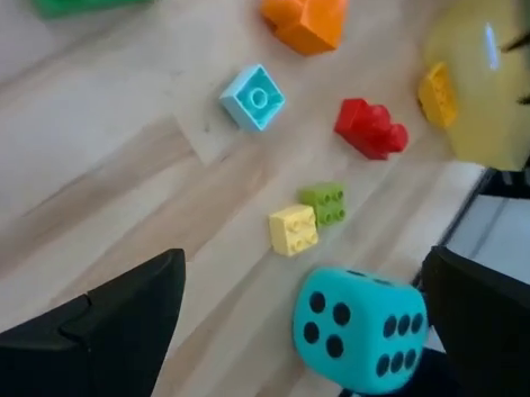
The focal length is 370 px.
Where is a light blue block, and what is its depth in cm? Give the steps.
Location: (252, 98)
Endpoints: (234, 119), (273, 81)
Size in pixels = sqrt((273 - 234)**2 + (119 - 81)**2) = 54 px
Real size ~ 3.7 cm
Depth = focal length * real size / size in pixels = 370 * 3.7 / 54 = 25.4 cm
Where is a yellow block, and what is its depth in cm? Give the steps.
Location: (293, 222)
Endpoints: (290, 207), (296, 253)
Size in pixels = sqrt((296 - 290)**2 + (253 - 207)**2) = 46 px
Real size ~ 3.6 cm
Depth = focal length * real size / size in pixels = 370 * 3.6 / 46 = 29.0 cm
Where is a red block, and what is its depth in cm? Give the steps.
Location: (377, 136)
Endpoints: (342, 105), (398, 151)
Size in pixels = sqrt((398 - 342)**2 + (151 - 105)**2) = 72 px
Real size ~ 6.6 cm
Depth = focal length * real size / size in pixels = 370 * 6.6 / 72 = 33.9 cm
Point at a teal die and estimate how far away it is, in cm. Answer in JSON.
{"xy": [360, 328], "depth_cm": 26.0}
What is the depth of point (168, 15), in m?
0.223
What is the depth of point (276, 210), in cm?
29.2
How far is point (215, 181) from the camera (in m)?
0.256
